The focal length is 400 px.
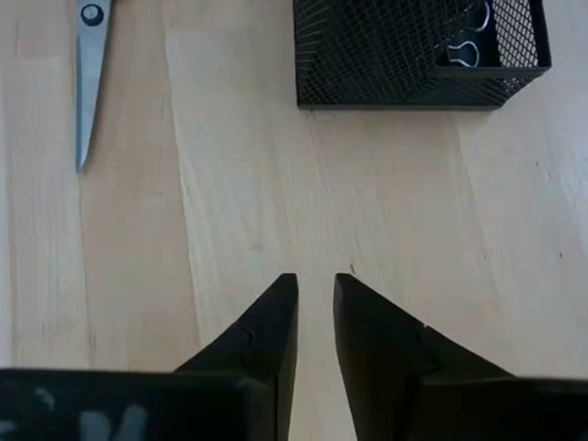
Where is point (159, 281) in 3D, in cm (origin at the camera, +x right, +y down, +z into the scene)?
(-6.0, 2.7, 17.3)

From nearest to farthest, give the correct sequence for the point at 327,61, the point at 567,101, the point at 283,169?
the point at 327,61 → the point at 283,169 → the point at 567,101

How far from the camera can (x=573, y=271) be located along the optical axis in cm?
19.6

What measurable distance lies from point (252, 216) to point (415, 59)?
9.6 centimetres

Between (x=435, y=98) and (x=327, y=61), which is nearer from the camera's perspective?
(x=327, y=61)

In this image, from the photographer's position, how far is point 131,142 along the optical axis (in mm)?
185

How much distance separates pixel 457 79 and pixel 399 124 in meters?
0.033

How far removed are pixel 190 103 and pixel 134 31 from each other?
50mm

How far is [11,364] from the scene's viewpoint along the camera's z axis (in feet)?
0.519

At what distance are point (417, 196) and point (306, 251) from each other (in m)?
0.060

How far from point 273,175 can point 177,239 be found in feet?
0.177

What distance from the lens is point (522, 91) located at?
21.3 centimetres

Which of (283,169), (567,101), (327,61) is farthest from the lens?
(567,101)

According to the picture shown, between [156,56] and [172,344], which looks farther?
[156,56]

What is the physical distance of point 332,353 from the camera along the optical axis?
0.573 ft

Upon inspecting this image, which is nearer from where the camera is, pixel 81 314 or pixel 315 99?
pixel 81 314

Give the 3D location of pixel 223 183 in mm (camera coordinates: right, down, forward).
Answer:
(-33, -18, 186)

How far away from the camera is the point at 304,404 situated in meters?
0.169

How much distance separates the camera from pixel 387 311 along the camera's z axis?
0.264 ft

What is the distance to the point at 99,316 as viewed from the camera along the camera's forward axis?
0.166 meters

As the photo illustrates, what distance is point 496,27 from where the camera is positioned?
195mm

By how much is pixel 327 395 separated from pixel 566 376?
4.29 inches

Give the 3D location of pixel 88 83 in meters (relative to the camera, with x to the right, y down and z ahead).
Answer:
(-0.098, -0.066, 0.184)
